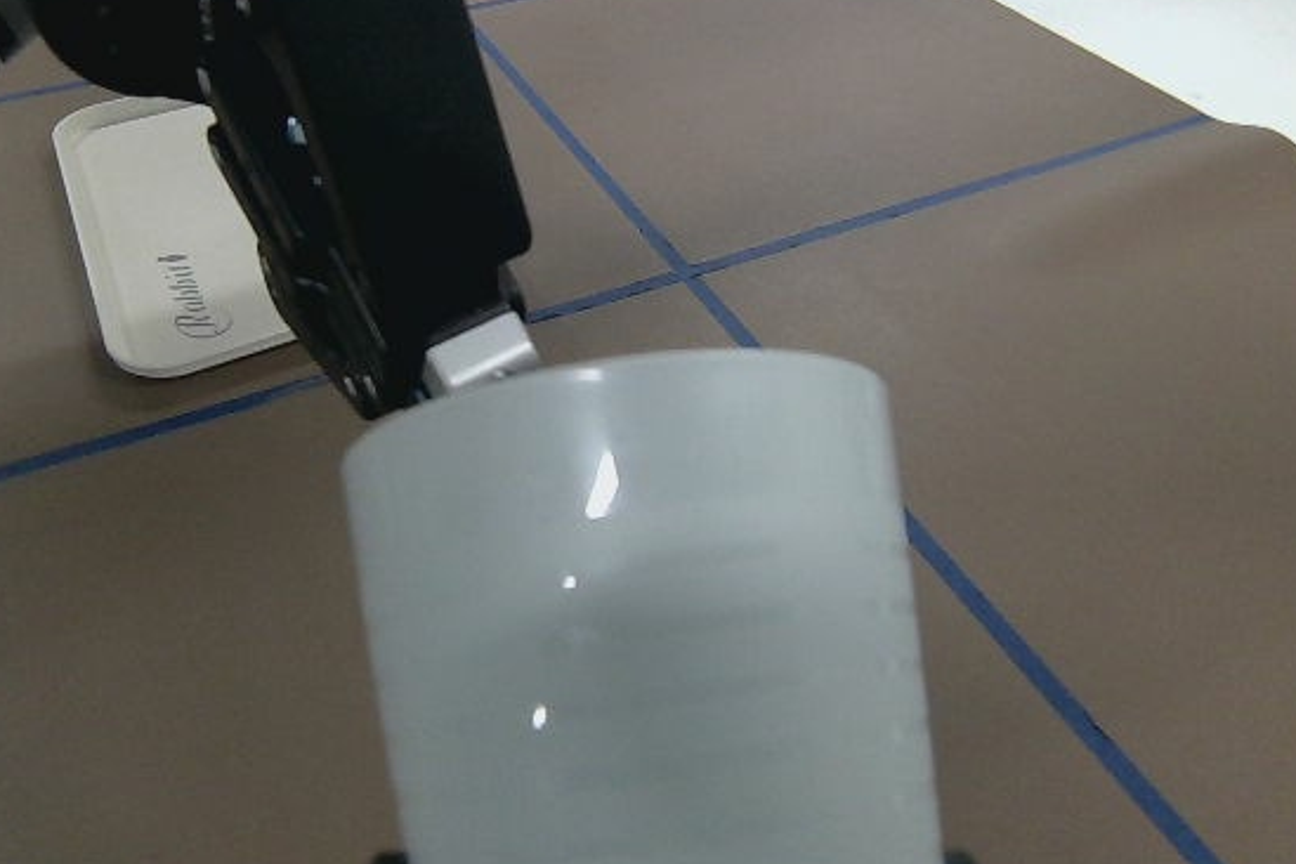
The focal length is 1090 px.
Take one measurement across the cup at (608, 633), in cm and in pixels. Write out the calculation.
True span ≈ 6.8 cm
Edges: (375, 660), (912, 598)
Span in the image = √((912 − 375)² + (660 − 598)²) = 541 px
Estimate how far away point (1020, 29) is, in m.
0.847
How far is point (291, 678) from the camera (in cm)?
41.8
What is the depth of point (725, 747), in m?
0.115
